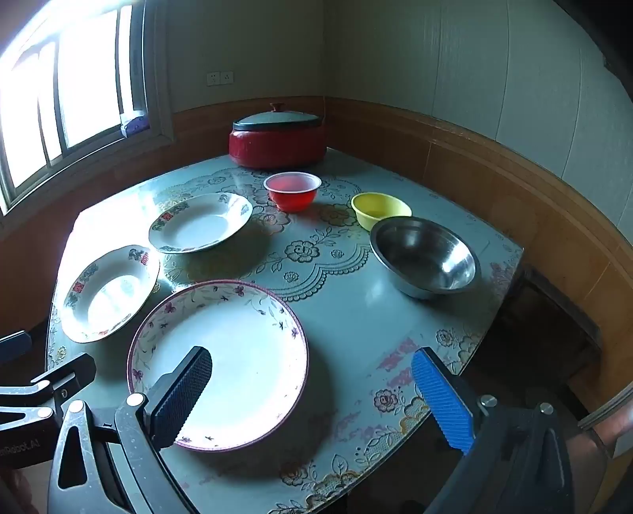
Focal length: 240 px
Need depth of point 134,174 from the camera. Answer in a sentence. Answer: The distance between the lens and point 134,174 is 101.2 cm.
In this picture, how far from the camera is point 444,179? Answer in a sentence. Answer: Along the camera's viewing axis, point 444,179 is 110.1 cm out.
How far do you reckon point 132,112 is from point 509,212? Answer in a sentence. Answer: The segment joining point 132,112 and point 509,212 has a length of 202.1 cm.
